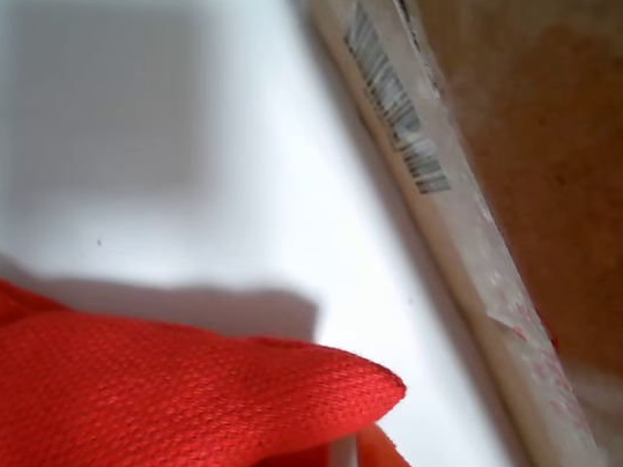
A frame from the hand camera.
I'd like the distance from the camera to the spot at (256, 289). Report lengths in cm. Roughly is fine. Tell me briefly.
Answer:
The distance from the camera to the spot at (256, 289) is 9 centimetres.
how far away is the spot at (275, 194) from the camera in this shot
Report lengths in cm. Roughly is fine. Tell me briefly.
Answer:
The camera sees the spot at (275, 194) at a depth of 9 centimetres.
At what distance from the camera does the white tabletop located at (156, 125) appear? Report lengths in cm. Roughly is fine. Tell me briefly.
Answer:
The white tabletop located at (156, 125) is at a depth of 8 centimetres.
